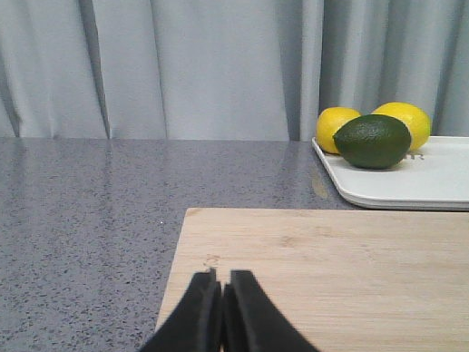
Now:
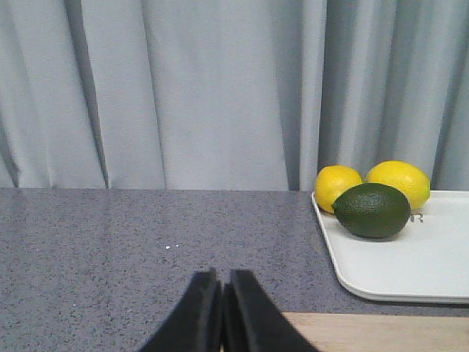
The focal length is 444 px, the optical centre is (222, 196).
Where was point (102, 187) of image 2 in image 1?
[103, 137]
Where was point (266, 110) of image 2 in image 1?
[266, 56]
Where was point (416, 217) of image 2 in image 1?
[417, 156]
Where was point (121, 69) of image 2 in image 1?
[122, 13]
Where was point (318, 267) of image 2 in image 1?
[320, 188]
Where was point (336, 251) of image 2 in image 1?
[337, 175]
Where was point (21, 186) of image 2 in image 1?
[22, 136]
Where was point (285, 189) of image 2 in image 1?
[286, 139]
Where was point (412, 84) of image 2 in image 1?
[410, 32]
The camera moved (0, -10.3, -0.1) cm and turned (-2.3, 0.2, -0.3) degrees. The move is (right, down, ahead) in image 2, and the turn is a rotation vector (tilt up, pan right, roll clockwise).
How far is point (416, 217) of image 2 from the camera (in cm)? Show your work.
Match in image 1: (417, 156)
Lens distortion: small
Corrected for the turn = (417, 156) rotated by (2.3, -0.2, 0.3) degrees = (416, 139)
Shift in y = 139 − 217 = -78 px
Pixels from centre = 139 − 196 = -57 px
Depth = (focal length × move down − pixels from centre × move ahead) ÷ shift = (444 × (-10.3) − (-57) × (-0.1)) ÷ (-78) = (-4573.2 − 5.7) ÷ (-78) = -4578.9 ÷ (-78) = 58.7 cm
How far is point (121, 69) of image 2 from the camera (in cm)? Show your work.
Match in image 1: (122, 13)
Lens distortion: small
Corrected for the turn = (122, 13) rotated by (2.3, -0.2, 0.3) degrees = (120, -9)
Shift in y = -9 − 69 = -78 px
Pixels from centre = -9 − 196 = -205 px
Depth = (focal length × move down − pixels from centre × move ahead) ÷ shift = (444 × (-10.3) − (-205) × (-0.1)) ÷ (-78) = (-4573.2 − 20.5) ÷ (-78) = -4593.7 ÷ (-78) = 58.9 cm
